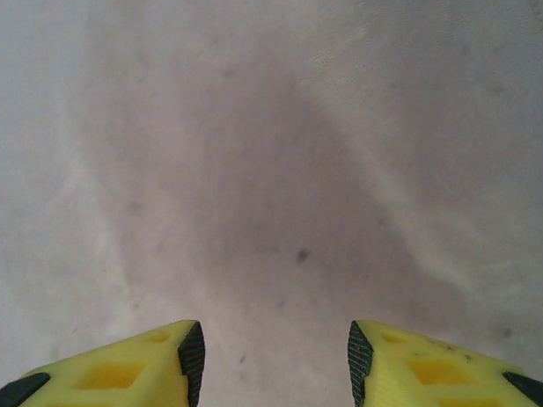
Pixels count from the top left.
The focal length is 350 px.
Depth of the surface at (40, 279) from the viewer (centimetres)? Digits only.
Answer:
15.4
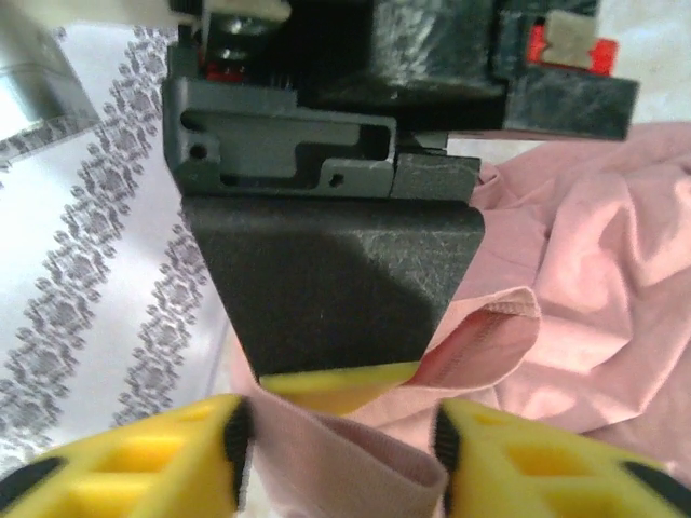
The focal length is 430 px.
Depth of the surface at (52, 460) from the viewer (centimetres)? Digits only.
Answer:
6.4
